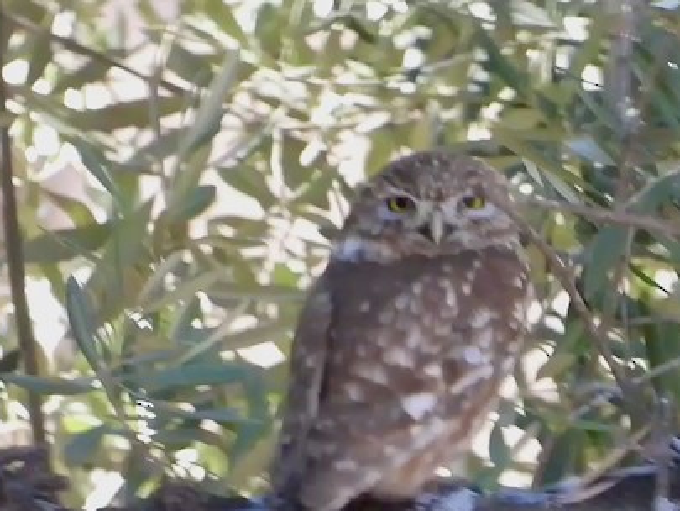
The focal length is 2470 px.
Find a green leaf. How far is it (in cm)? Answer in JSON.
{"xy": [190, 375], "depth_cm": 125.1}
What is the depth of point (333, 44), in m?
1.466
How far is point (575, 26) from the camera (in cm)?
141.7
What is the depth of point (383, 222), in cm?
140.8
